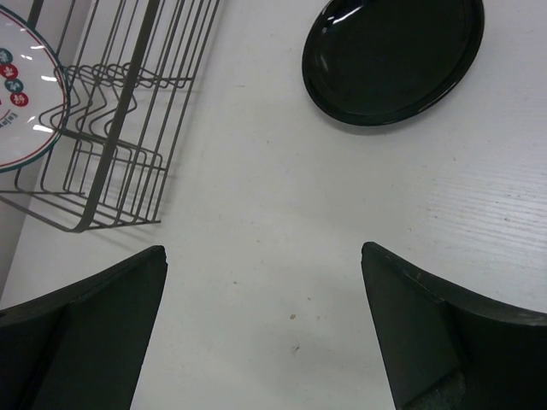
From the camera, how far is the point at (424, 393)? Approx. 87 millimeters.
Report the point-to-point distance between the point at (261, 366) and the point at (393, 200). Approx. 189 millimeters.
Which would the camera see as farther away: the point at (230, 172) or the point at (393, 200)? The point at (230, 172).
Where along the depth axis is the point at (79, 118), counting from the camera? Approx. 519 millimeters.
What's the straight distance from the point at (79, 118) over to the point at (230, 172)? Approx. 315 millimeters.
